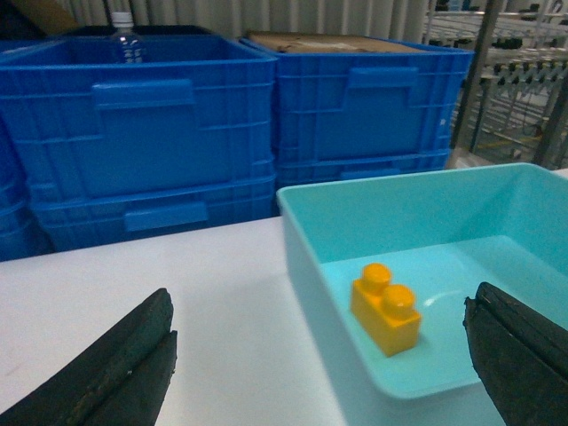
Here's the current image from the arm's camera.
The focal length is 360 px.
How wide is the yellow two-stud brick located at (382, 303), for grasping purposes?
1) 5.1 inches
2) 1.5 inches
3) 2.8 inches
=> 3)
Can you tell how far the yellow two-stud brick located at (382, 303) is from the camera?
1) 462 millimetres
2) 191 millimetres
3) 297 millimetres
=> 3)
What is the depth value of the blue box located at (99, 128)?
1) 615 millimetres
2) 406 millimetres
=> 2)
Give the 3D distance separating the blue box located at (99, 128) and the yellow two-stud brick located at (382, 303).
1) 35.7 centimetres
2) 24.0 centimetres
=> 1)
